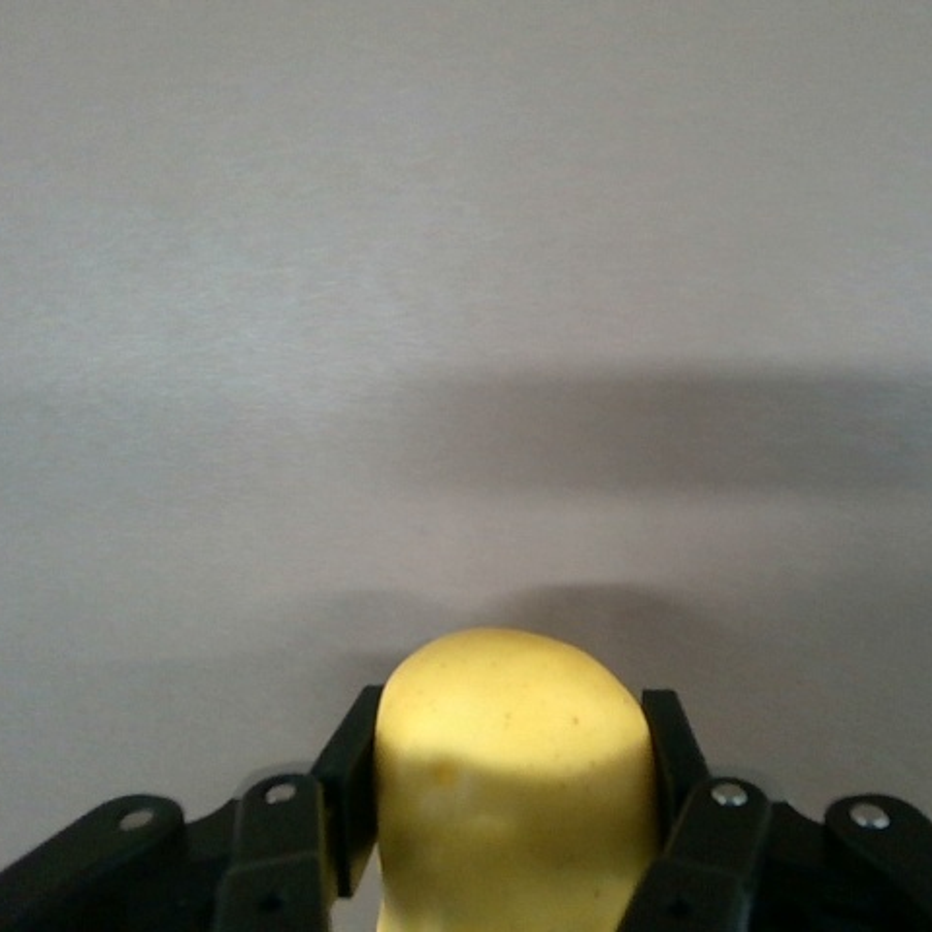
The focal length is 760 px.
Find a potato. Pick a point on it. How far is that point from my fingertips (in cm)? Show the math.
Where the fingertips would meet: pixel (521, 758), depth ≈ 16.4 cm
Potato: pixel (513, 756), depth ≈ 12.1 cm
Ahead = object depth - fingertip depth = 12.1 - 16.4 = -4.3 cm
Right of the fingertips ≈ 0.1 cm
Down from the fingertips ≈ -1.7 cm
Distance = √(ahead² + right² + down²) = √((-4.3)² + 0.1² + (-1.7)²) = 4.6 cm
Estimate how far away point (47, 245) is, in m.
0.18
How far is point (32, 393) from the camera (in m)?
0.18
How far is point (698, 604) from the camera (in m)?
0.18
